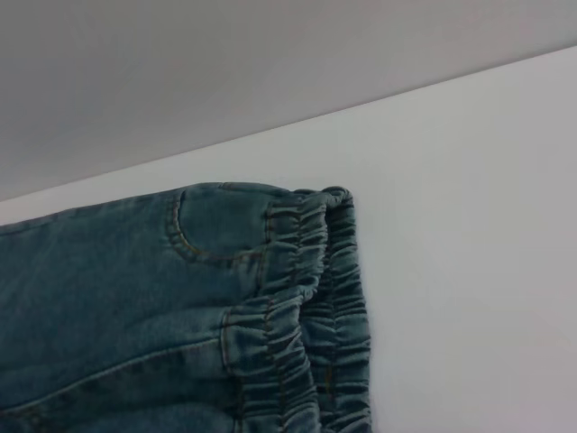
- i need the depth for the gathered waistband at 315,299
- 0.313 m
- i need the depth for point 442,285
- 0.300 m
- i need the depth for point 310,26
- 0.359 m
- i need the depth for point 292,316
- 0.282 m
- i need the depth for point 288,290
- 0.298 m
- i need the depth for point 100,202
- 0.444 m
